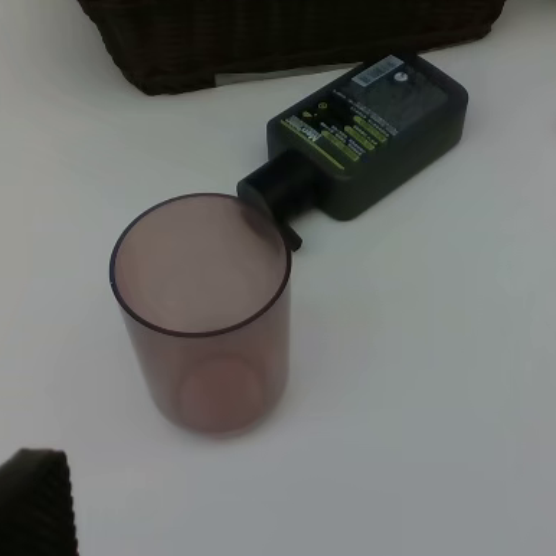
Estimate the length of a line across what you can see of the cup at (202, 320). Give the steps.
Real span ≈ 10.8 cm
Opposite edges: (202, 193), (202, 434)
Span in pixels = 434 − 193 = 241 px
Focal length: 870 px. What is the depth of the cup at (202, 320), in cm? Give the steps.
Distance from the camera = focal length × real span / span in pixels = 870 × 10.8 / 241 = 39.0 cm
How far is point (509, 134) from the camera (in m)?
0.517
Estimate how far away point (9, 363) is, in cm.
41.7
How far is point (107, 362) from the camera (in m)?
0.418
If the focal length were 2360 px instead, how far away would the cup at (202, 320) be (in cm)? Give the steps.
Distance from the camera = focal length × real span / span in pixels = 2360 × 10.8 / 241 = 105.8 cm
